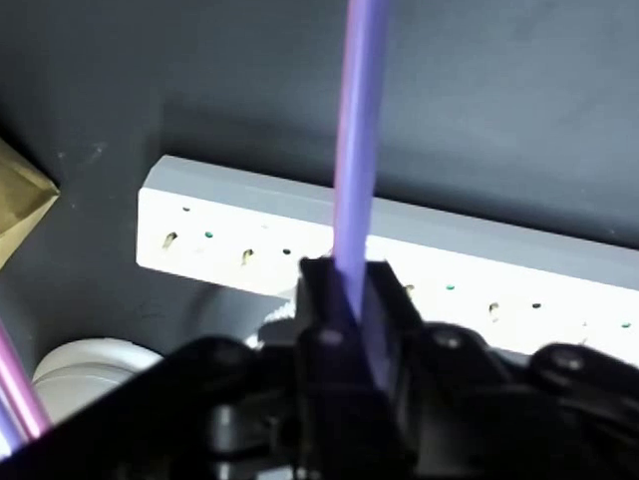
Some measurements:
Input: Need to know how much deeper pixel (574, 106) is than pixel (208, 348). A rough figure will do.
Output: ~23 cm.
Input: i need the depth for pixel (259, 105)
A rough figure will do.
Output: ~36 cm.
Input: distance from camera to pixel (168, 173)? A rough figure will do.
Output: ~37 cm.
Input: Pixel (115, 349) and pixel (444, 224): which of them is farther from the lens?
Output: Pixel (115, 349).
Input: Give the 3D distance separating pixel (208, 348) and pixel (574, 106). A rough figure will do.
Output: ~27 cm.
Input: Depth to pixel (29, 269), please. A rough figure will do.
Output: ~44 cm.
